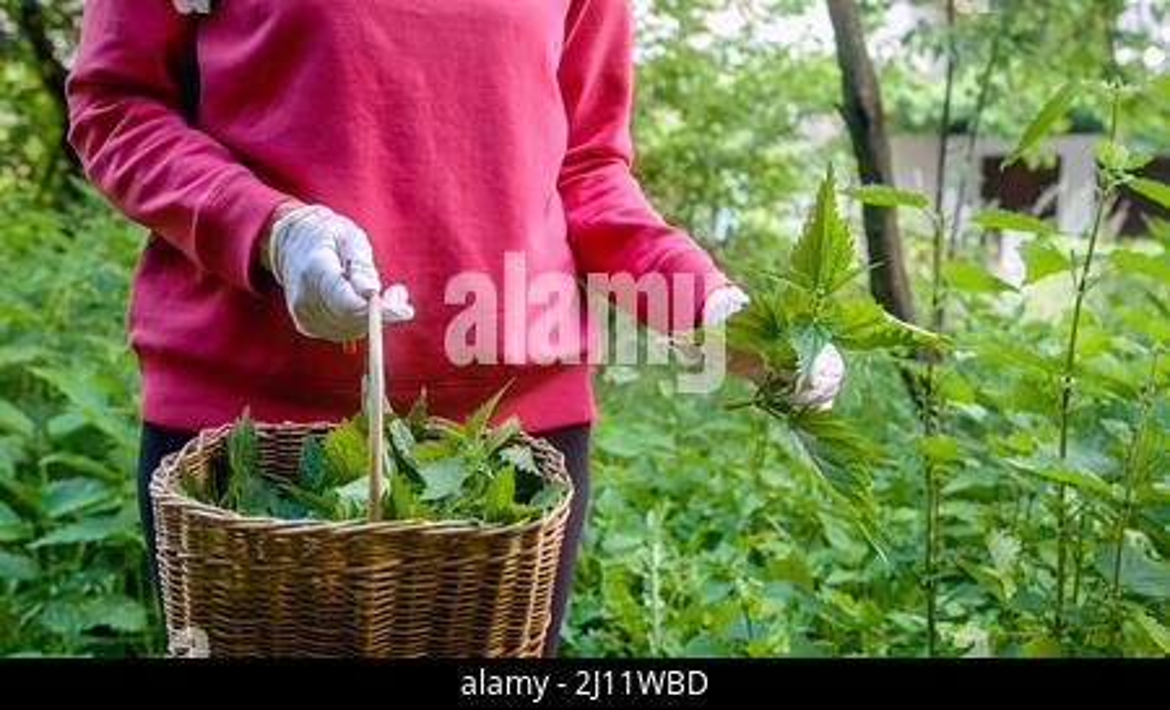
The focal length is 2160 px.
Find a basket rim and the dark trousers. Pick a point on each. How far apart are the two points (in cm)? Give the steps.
Basket rim: at (341, 526), depth: about 162.6 cm
Dark trousers: at (560, 440), depth: about 219.8 cm
Difference across the image: about 16.3 cm
Depth difference = 219.8 - 162.6 = 57.2 cm
Total distance = sqrt(difference across the image^2 + depth difference^2) = sqrt(16.3^2 + 57.2^2) = 59.5 cm
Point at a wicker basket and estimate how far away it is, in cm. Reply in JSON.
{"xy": [349, 570], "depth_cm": 164.8}
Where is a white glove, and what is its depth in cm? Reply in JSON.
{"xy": [817, 370], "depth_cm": 193.6}
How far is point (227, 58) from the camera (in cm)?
201.8
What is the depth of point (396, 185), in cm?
202.7
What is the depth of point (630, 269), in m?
2.14
